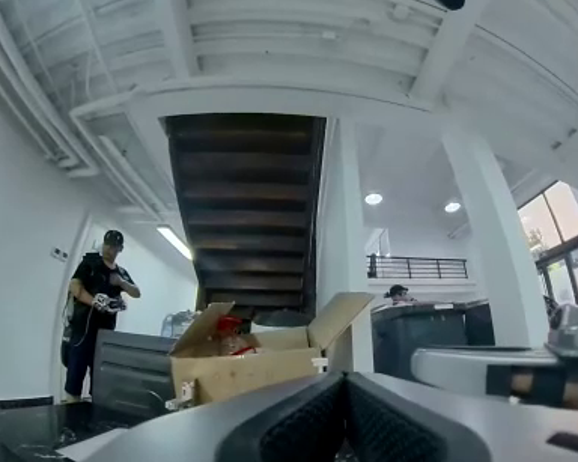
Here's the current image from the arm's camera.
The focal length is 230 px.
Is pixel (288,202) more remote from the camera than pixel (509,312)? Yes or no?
Yes.

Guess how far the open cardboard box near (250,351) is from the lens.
Roughly 0.74 m.

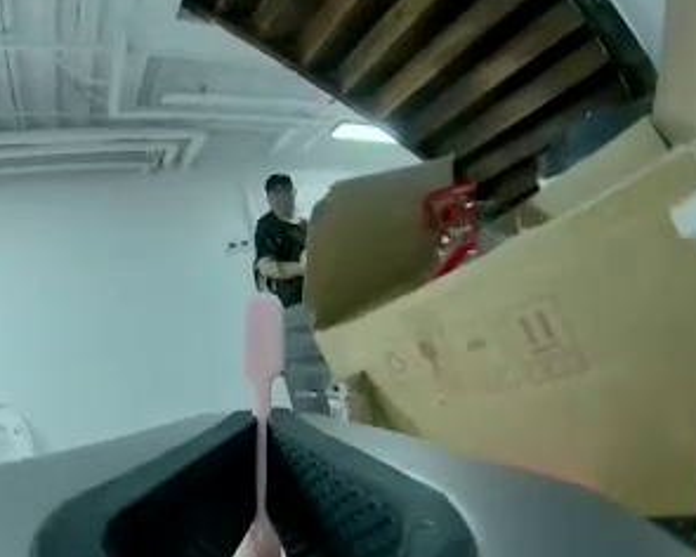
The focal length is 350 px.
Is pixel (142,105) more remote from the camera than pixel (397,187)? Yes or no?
Yes.

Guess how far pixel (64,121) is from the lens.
Roughly 1.89 m.

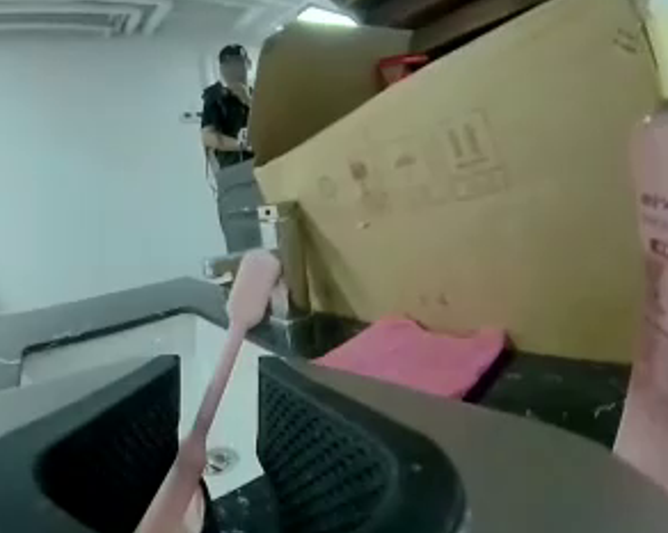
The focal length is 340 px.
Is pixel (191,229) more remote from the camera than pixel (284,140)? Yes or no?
Yes.

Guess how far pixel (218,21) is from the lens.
Roughly 2.49 m.

